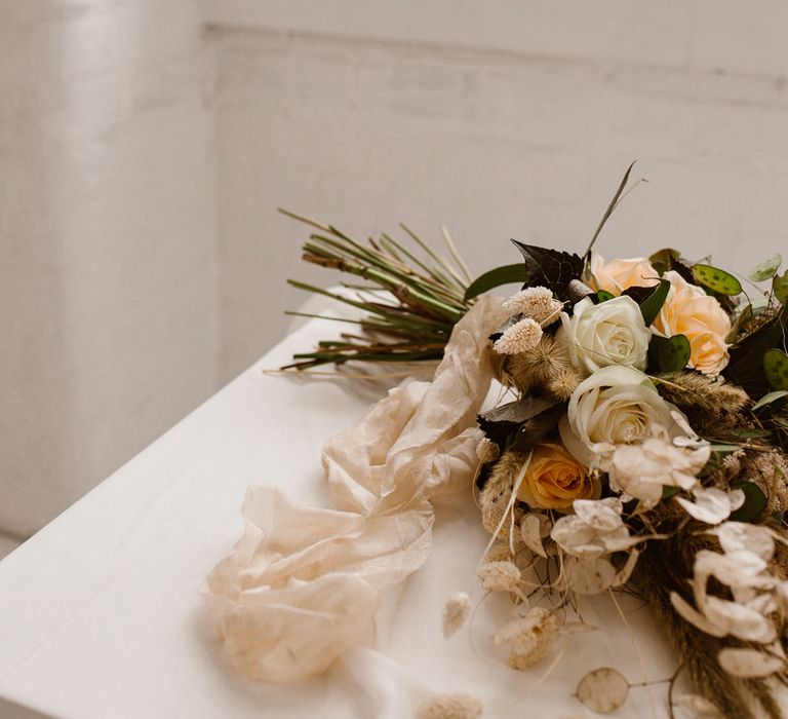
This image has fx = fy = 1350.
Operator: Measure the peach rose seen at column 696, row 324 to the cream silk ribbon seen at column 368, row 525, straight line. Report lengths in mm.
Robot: 226 millimetres.
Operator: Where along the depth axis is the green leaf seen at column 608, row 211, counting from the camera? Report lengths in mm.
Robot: 861 millimetres.
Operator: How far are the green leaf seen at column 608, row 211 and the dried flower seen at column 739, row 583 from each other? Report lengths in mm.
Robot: 301 millimetres.
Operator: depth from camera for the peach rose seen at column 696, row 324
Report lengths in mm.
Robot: 800 millimetres.
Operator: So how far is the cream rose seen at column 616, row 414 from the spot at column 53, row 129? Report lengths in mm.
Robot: 732 millimetres.
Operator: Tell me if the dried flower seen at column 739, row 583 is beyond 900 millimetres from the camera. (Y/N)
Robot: N.
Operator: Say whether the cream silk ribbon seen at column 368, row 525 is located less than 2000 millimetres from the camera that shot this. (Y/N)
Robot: Y.
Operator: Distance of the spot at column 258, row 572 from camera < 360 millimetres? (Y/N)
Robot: N.
